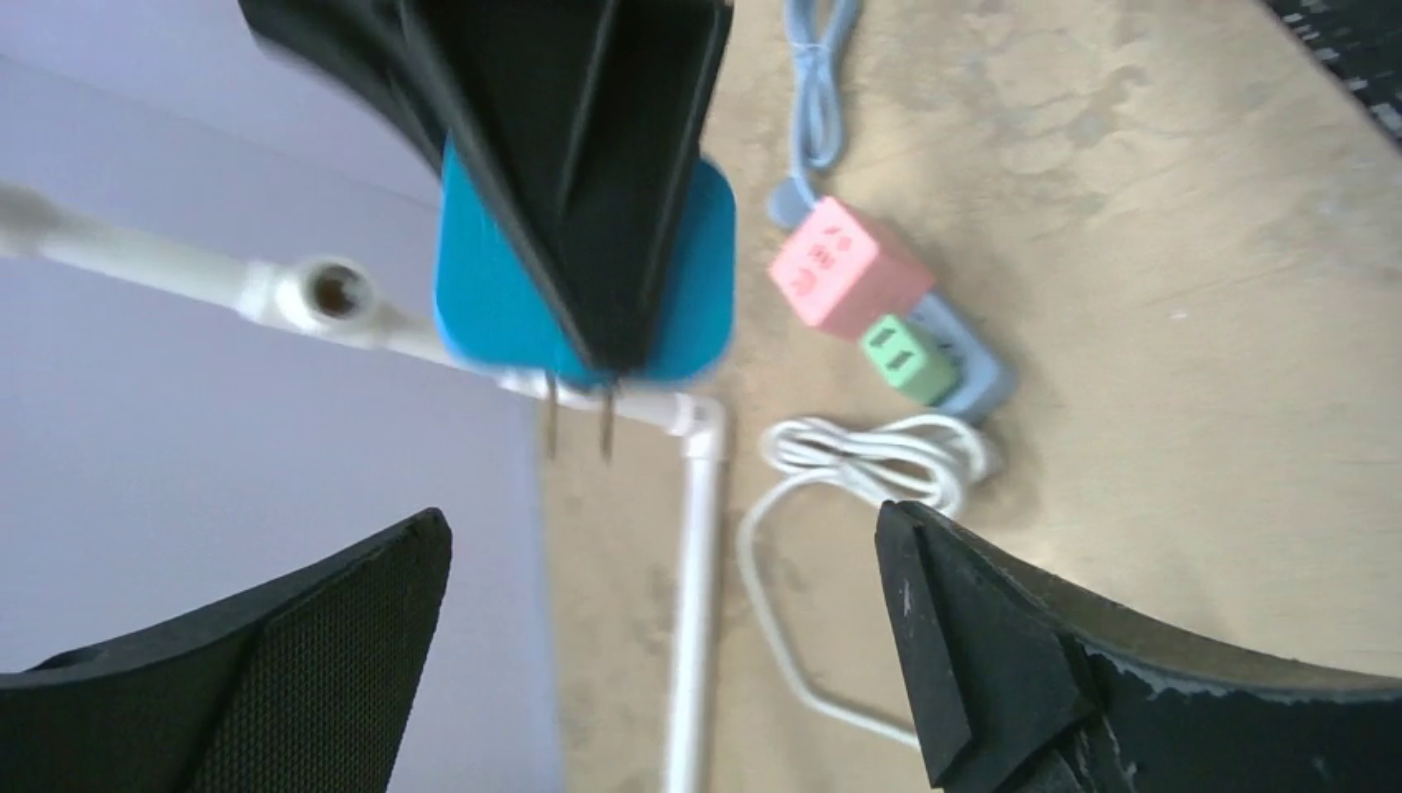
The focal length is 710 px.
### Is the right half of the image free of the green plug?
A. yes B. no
B

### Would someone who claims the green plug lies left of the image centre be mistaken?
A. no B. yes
B

